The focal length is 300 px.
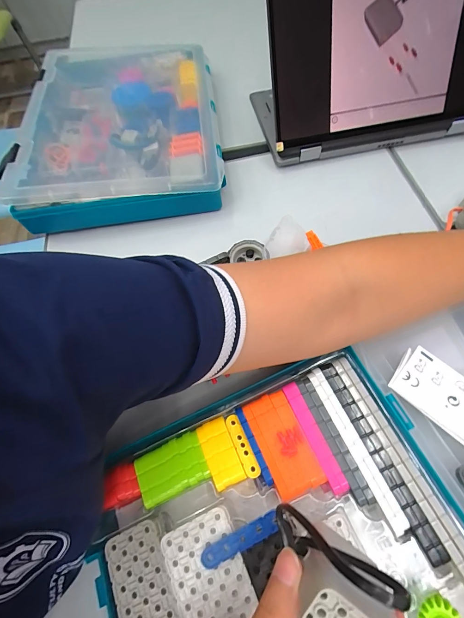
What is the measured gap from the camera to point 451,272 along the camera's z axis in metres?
0.230

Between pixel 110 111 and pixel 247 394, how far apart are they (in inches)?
20.06

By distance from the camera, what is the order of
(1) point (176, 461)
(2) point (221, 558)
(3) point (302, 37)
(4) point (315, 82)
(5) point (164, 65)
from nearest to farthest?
(2) point (221, 558) < (1) point (176, 461) < (3) point (302, 37) < (4) point (315, 82) < (5) point (164, 65)

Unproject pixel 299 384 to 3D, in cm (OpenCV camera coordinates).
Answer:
(5.9, 6.6, 25.5)

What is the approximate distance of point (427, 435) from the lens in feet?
0.763

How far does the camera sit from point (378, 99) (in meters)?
0.368

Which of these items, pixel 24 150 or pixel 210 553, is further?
pixel 24 150

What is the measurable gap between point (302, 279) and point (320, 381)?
0.099 metres

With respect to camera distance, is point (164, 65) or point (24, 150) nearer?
point (24, 150)

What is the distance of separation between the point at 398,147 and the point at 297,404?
385 millimetres

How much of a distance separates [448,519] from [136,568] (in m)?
0.221

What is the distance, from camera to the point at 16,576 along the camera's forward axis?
181mm

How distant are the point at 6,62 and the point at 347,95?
2.234 metres

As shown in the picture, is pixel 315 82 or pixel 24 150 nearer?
pixel 315 82

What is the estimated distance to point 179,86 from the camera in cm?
46.0

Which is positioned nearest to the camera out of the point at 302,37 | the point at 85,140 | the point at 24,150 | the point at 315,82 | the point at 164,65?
the point at 302,37

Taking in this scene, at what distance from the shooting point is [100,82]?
0.523 metres

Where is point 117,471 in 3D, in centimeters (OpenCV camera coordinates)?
(-9.0, 13.0, 23.8)

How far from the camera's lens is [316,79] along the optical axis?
0.343 metres

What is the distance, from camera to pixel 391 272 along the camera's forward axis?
222 millimetres

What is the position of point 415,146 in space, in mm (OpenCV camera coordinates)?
(254, -224, 409)

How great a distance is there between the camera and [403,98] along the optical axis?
0.367m

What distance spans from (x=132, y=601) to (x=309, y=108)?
0.498m
